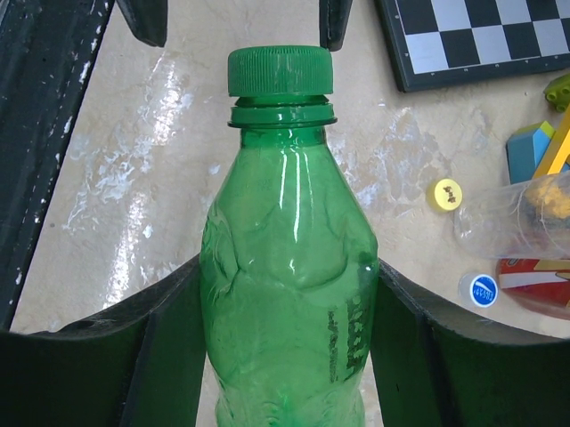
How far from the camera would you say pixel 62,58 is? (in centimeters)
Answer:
Maybe 26.0cm.
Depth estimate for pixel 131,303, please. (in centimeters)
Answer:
The camera is 9.0cm from pixel 131,303.
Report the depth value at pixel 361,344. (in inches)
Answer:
4.4in from the camera.
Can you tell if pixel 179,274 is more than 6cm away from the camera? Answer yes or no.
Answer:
Yes
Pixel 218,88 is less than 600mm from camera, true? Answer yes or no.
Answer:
Yes
